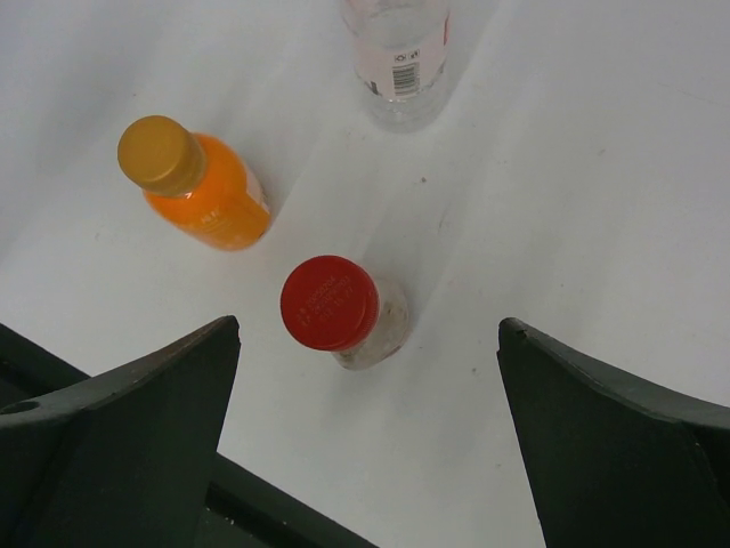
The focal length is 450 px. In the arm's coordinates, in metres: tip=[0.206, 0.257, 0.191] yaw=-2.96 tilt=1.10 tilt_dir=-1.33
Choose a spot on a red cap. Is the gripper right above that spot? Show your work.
Red cap: pixel (331, 303)
Where the gripper would land: (388, 342)
Gap right in the image: about -0.018 m
Gap up in the image: about 0.012 m
Image right, in the arm's axes = (cos(yaw), sin(yaw)) = (cos(-2.96), sin(-2.96)) = (-0.984, -0.181)
Image up, in the arm's axes = (-sin(yaw), cos(yaw)) = (0.181, -0.984)
Move = gap right * image right + gap up * image up = -0.018 * (-0.984, -0.181) + 0.012 * (0.181, -0.984) = (0.020, -0.009) m
New position = tip + move = (0.206, 0.257) + (0.020, -0.009) = (0.226, 0.248) m
Length of the move = sqrt(0.020^2 + (-0.009)^2) = 0.022 m
Lined up (within 0.02 m)? 0.022 >= 0.02, so no
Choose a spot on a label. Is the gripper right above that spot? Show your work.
Label: pixel (396, 74)
Where the gripper would land: (388, 342)
Gap right in the image: about 0.007 m
Gap up in the image: about 0.160 m
Image right, in the arm's axes = (cos(yaw), sin(yaw)) = (cos(-2.96), sin(-2.96)) = (-0.984, -0.181)
Image up, in the arm's axes = (-sin(yaw), cos(yaw)) = (0.181, -0.984)
Move = gap right * image right + gap up * image up = 0.007 * (-0.984, -0.181) + 0.160 * (0.181, -0.984) = (0.022, -0.159) m
New position = tip + move = (0.206, 0.257) + (0.022, -0.159) = (0.228, 0.098) m
Length of the move = sqrt(0.022^2 + (-0.159)^2) = 0.161 m
Lined up (within 0.02 m)? 0.161 >= 0.02, so no
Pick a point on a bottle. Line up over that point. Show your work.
Bottle: pixel (194, 179)
Where the gripper would land: (388, 342)
Gap right in the image: about -0.105 m
Gap up in the image: about 0.091 m
Image right, in the arm's axes = (cos(yaw), sin(yaw)) = (cos(-2.96), sin(-2.96)) = (-0.984, -0.181)
Image up, in the arm's axes = (-sin(yaw), cos(yaw)) = (0.181, -0.984)
Move = gap right * image right + gap up * image up = -0.105 * (-0.984, -0.181) + 0.091 * (0.181, -0.984) = (0.120, -0.071) m
New position = tip + move = (0.206, 0.257) + (0.120, -0.071) = (0.326, 0.186) m
Length of the move = sqrt(0.120^2 + (-0.071)^2) = 0.139 m
Lined up before the move (within 0.02 m)? 0.139 >= 0.02, so no
